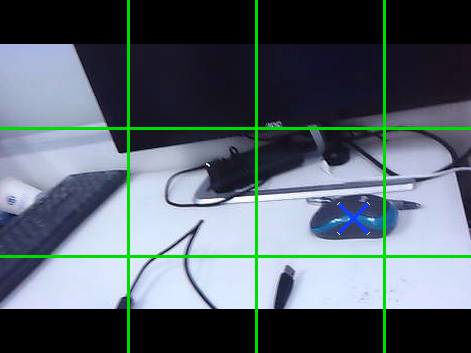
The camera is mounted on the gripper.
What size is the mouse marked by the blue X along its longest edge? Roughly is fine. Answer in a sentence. My estimate is 95 millimetres.
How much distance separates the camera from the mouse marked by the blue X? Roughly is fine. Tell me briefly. 502 millimetres, roughly.
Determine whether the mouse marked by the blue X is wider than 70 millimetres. no
